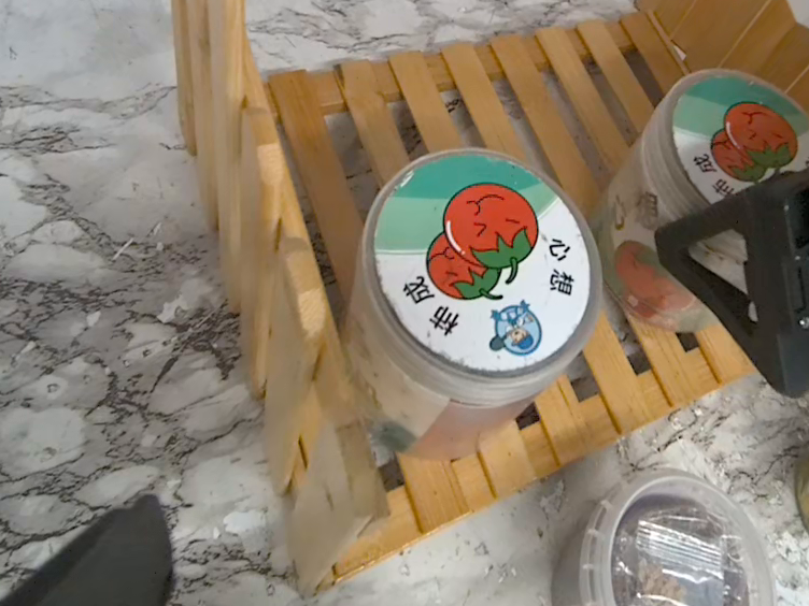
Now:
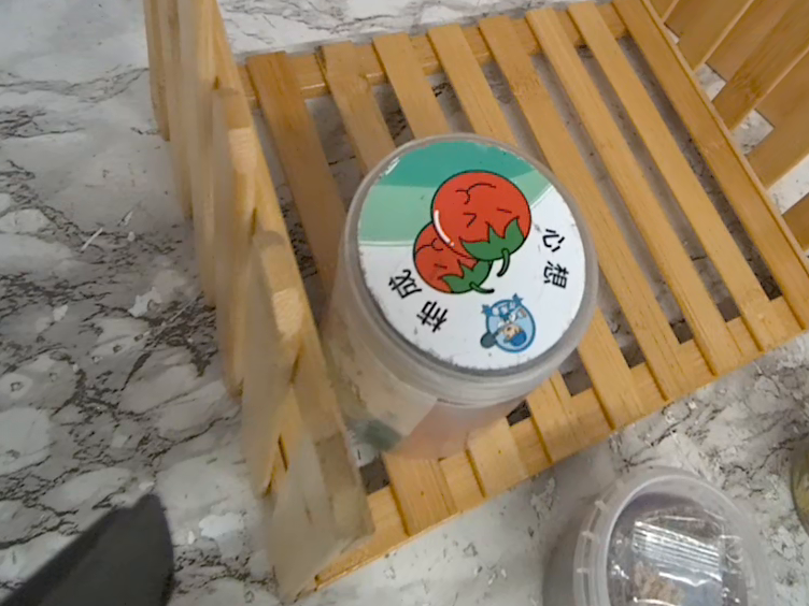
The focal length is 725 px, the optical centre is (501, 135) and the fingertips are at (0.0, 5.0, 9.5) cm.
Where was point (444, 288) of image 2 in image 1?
[455, 294]
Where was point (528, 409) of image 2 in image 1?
[537, 413]
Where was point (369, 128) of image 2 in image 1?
[385, 143]
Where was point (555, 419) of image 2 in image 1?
[563, 423]
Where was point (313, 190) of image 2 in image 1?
[331, 203]
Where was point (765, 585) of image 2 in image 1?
[768, 587]
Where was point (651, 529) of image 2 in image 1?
[655, 528]
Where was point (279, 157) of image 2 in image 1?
[299, 170]
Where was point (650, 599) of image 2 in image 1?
[653, 594]
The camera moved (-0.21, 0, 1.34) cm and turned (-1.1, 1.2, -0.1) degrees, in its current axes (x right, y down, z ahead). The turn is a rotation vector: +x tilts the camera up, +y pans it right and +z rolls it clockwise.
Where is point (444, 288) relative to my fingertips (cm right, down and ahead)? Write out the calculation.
Same point in image 1: (455, 294)
Lens distortion: small
Corrected for the turn = (455, 294) rotated by (1.1, -1.2, 0.1) degrees = (440, 280)
Parallax in y = 280 - 288 = -8 px, too small to triangulate
Depth by eye: about 21.7 cm
Right of the camera: about -1.7 cm
Down from the camera: about 4.3 cm
From the fingertips = (right, down, depth) - fingertips = (-1.7, 4.3, 21.7) - (0.0, 5.0, 9.5) = (-1.7, -0.7, 12.2) cm
If I closed now, would that point be between the fingertips? no
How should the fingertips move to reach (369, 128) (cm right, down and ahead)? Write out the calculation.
Same point in image 1: (385, 143)
Lens distortion: small
Corrected for the turn = (385, 143) rotated by (1.1, -1.2, 0.1) degrees = (369, 129)
Parallax in y = 129 - 128 = 1 px, too small to triangulate
Depth by eye: about 34.6 cm
Right of the camera = (x - centre x) * depth / focal length = (369 - 501) * 34.6 / 725 = -6.3 cm
Down from the camera = (y - centre y) * depth / focal length = (128 - 135) * 34.6 / 725 = -0.3 cm
From the fingertips = (right, down, depth) - fingertips = (-6.3, -0.3, 34.6) - (0.0, 5.0, 9.5) = (-6.3, -5.3, 25.1) cm
If I closed now, would that point be between the fingertips? no
